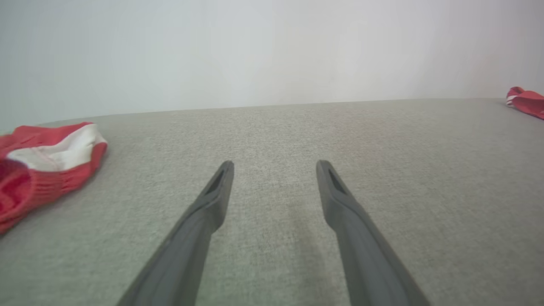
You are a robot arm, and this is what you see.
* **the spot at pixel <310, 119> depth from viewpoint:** 25.8 cm.
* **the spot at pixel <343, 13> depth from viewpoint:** 39.7 cm.
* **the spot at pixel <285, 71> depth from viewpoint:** 43.7 cm.
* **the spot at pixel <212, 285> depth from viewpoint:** 10.2 cm.
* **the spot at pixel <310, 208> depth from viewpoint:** 13.8 cm.
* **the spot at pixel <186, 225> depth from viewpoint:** 7.1 cm.
